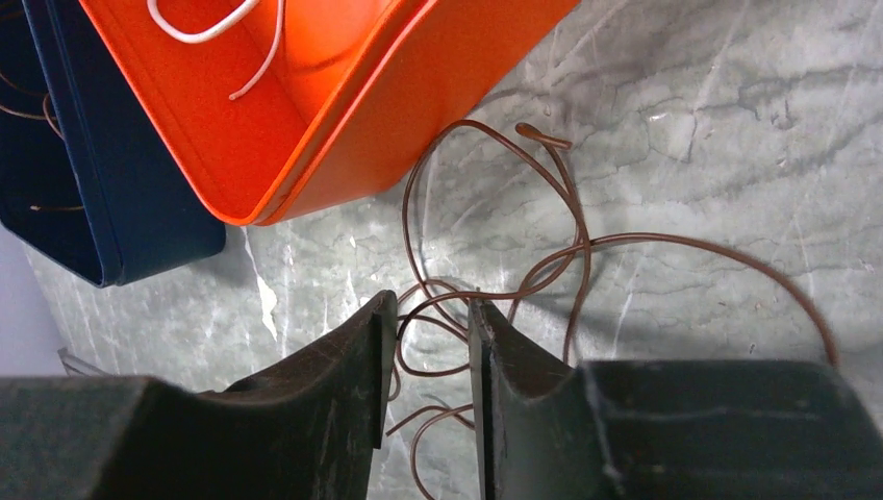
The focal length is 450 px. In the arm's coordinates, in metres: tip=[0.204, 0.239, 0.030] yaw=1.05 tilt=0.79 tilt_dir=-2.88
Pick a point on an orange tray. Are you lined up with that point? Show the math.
Orange tray: pixel (387, 65)
Where the gripper would land if lowered vertically: (468, 282)
Error right in the image ≈ 0.014 m, after correcting for the viewing angle (in raw pixels, the point is left of the landing spot)
Error up in the image ≈ 0.072 m
Image right, in the arm's axes = (cos(yaw), sin(yaw)) = (cos(1.05), sin(1.05)) = (0.498, 0.867)
Image up, in the arm's axes = (-sin(yaw), cos(yaw)) = (-0.867, 0.498)
Move = error right · image right + error up · image up = 0.014 · (0.498, 0.867) + 0.072 · (-0.867, 0.498) = (-0.055, 0.048) m
New position = tip + move = (0.204, 0.239) + (-0.055, 0.048) = (0.149, 0.287) m
Distance to move = √((-0.055)² + 0.048²) = 0.073 m
Lined up (within 0.02 m)? 0.073 ≥ 0.02, so no
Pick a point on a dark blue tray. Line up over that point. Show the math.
Dark blue tray: pixel (142, 229)
Where the gripper would land if lowered vertically: (468, 282)
Error right in the image ≈ -0.158 m
Error up in the image ≈ 0.004 m
Image right, in the arm's axes = (cos(yaw), sin(yaw)) = (cos(1.05), sin(1.05)) = (0.498, 0.867)
Image up, in the arm's axes = (-sin(yaw), cos(yaw)) = (-0.867, 0.498)
Move = error right · image right + error up · image up = -0.158 · (0.498, 0.867) + 0.004 · (-0.867, 0.498) = (-0.082, -0.135) m
New position = tip + move = (0.204, 0.239) + (-0.082, -0.135) = (0.122, 0.104) m
Distance to move = √((-0.082)² + (-0.135)²) = 0.158 m
Lined up to begin with (within 0.02 m)? 0.158 ≥ 0.02, so no
